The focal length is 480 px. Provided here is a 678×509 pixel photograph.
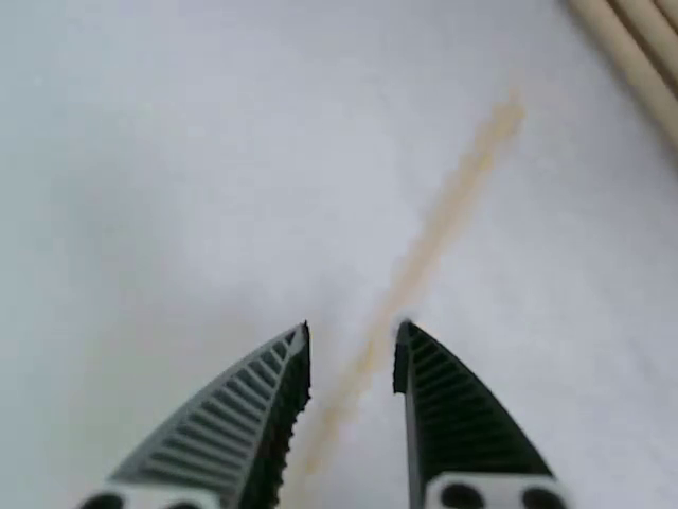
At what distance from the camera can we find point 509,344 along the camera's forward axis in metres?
0.158

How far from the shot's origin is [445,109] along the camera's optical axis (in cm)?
14.4

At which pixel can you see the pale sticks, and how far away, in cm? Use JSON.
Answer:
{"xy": [636, 48], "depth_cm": 12.8}

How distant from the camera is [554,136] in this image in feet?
0.455

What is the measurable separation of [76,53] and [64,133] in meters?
0.029

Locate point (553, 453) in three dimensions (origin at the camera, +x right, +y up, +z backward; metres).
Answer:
(0.073, -0.068, -0.164)

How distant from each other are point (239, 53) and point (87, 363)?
14.4cm

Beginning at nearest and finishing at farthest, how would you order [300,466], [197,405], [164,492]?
[164,492] < [197,405] < [300,466]

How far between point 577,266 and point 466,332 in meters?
0.040

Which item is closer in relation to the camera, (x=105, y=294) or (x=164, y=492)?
(x=164, y=492)

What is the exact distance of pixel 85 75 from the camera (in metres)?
0.171

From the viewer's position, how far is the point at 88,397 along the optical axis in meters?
0.211

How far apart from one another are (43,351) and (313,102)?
162mm

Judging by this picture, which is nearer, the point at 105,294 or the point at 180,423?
the point at 180,423

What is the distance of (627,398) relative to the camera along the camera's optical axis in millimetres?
152

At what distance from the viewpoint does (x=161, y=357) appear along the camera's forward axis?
0.195m

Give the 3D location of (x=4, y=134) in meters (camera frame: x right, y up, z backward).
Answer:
(-0.130, 0.047, -0.186)

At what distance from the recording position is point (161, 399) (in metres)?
0.200
